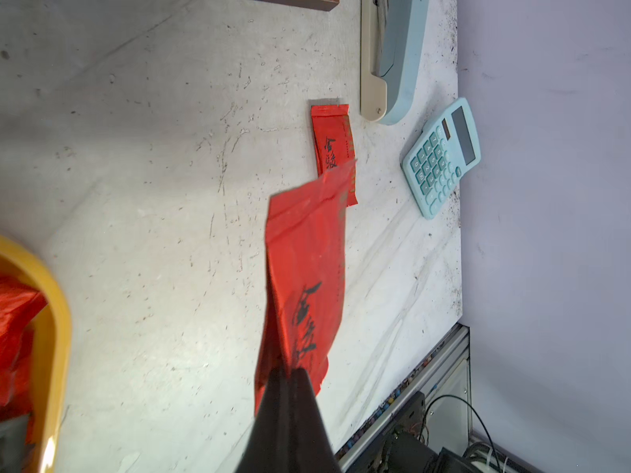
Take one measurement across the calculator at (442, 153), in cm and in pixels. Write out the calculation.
Real span ≈ 15.5 cm
Endpoints: (412, 191), (472, 117)
Apparent span = sqrt((472 - 412)^2 + (191 - 117)^2) = 95 px
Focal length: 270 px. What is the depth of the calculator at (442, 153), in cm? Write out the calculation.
Depth = focal length * real span / apparent span = 270 * 15.5 / 95 = 44.1 cm
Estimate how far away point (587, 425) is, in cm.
47.4
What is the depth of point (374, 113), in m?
0.312
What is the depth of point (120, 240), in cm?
18.9
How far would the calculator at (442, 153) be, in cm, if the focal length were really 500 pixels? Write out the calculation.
Depth = focal length * real span / apparent span = 500 * 15.5 / 95 = 81.6 cm
